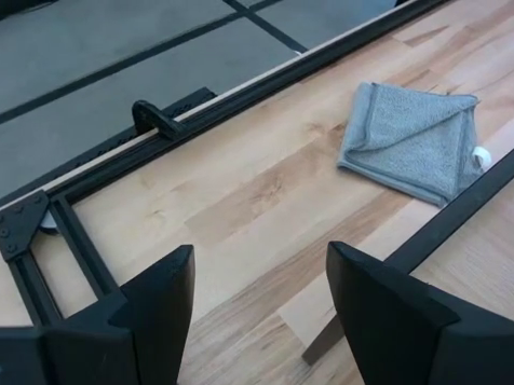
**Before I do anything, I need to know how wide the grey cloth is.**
Approximately 15.2 centimeters

